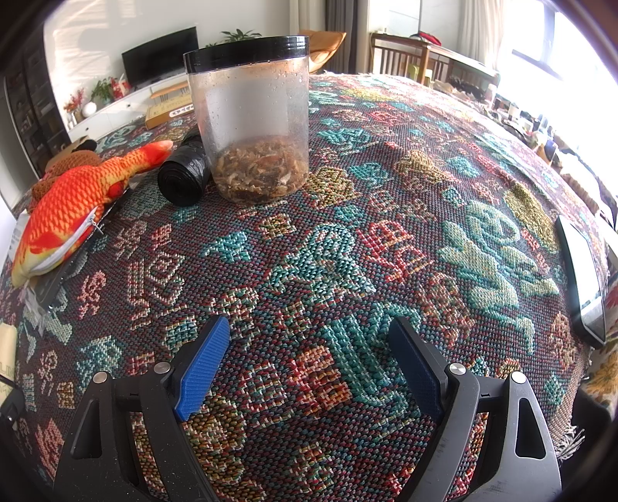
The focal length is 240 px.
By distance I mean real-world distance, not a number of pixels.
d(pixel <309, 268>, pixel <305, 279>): 0.009 meters.
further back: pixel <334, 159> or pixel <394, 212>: Pixel <334, 159>.
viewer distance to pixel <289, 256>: 0.150 meters.
